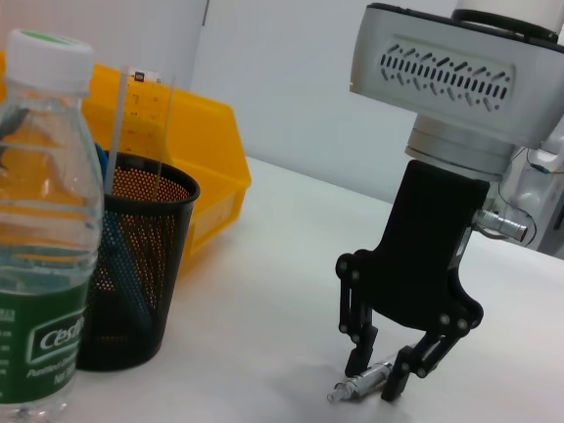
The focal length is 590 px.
Query: Camera distance of the spot at (x=449, y=414)?
Result: around 38.4 cm
Query: What's the depth of the bottle in this frame?
Result: around 23.0 cm
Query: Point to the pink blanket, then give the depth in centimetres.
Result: I can't tell, because I don't see any pink blanket.
